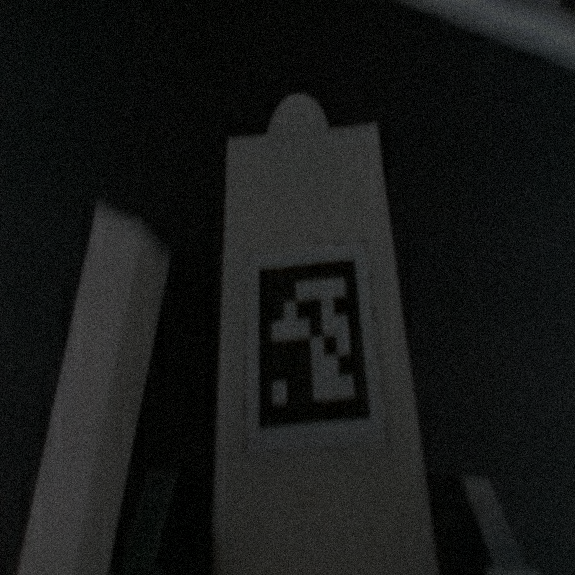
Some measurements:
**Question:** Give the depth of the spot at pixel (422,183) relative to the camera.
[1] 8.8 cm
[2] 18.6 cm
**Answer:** 2

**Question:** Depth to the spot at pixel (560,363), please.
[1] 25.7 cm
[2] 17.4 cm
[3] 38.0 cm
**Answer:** 2

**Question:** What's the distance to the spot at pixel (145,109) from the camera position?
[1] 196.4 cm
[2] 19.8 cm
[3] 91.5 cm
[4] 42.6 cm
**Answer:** 2

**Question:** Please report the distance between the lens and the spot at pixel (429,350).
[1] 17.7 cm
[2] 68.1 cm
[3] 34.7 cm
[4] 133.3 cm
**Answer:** 1

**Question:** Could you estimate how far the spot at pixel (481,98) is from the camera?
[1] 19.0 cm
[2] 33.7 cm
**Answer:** 1

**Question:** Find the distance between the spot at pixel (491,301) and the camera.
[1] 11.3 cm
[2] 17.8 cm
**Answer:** 2

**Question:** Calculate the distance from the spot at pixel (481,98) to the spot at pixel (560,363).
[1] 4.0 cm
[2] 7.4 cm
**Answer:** 2

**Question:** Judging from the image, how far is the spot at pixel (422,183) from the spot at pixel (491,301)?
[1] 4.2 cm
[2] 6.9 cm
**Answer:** 1

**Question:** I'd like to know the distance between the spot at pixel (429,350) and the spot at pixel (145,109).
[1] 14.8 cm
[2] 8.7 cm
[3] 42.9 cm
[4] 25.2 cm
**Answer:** 1

